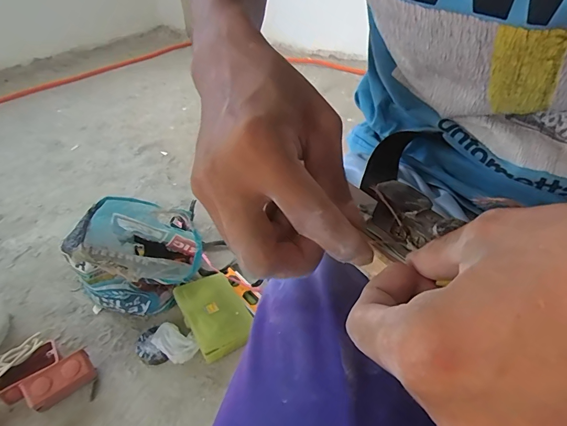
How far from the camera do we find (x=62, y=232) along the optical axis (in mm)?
1007

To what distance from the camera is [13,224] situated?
3.353 feet

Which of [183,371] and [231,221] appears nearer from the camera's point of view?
[231,221]

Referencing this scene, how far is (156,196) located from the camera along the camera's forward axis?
3.767 feet

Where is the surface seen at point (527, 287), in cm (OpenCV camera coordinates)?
(6.3, 1.9, 9.6)

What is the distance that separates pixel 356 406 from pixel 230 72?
0.548 feet

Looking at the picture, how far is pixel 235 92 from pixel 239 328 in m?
0.590

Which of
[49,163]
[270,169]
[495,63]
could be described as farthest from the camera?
[49,163]

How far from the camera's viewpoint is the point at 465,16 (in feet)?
0.551

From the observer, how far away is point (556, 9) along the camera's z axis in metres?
0.145

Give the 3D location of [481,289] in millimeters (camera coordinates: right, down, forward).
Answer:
(55, 21, 103)

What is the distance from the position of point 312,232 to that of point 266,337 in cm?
7.0

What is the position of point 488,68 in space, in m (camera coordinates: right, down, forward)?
(0.102, -0.072, 0.185)

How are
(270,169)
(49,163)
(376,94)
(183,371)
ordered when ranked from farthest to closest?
1. (49,163)
2. (183,371)
3. (376,94)
4. (270,169)

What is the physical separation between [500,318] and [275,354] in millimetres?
114

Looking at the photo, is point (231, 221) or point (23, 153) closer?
point (231, 221)

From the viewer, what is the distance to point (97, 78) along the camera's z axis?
2.042 m

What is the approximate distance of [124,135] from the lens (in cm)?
147.5

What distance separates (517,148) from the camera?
228 millimetres

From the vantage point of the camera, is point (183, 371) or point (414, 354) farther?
point (183, 371)

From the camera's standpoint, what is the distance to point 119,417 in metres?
0.625

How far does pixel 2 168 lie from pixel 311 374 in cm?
143.7

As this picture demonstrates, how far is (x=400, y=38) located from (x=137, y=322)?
747 mm
